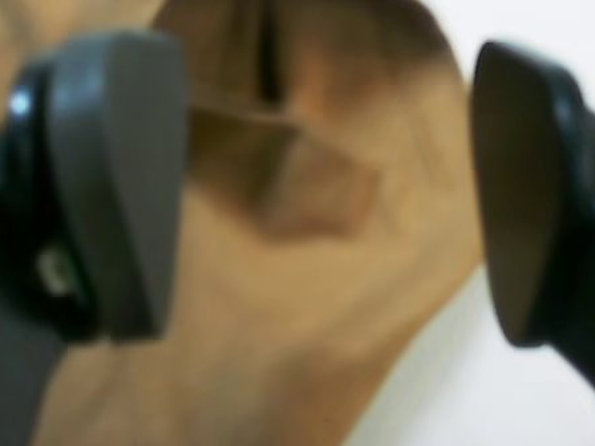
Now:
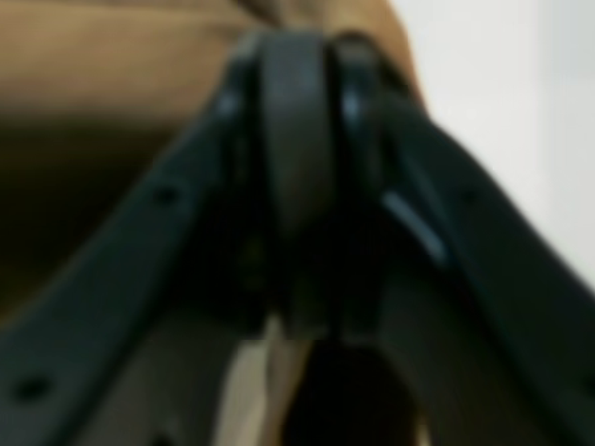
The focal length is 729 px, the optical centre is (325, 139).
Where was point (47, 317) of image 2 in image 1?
on the gripper
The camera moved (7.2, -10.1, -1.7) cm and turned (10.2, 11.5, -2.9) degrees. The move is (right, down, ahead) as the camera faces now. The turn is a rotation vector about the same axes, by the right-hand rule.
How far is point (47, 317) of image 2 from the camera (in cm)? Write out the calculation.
In image 1: it moves with the camera, so can't triangulate
Depth ≈ 6.7 cm
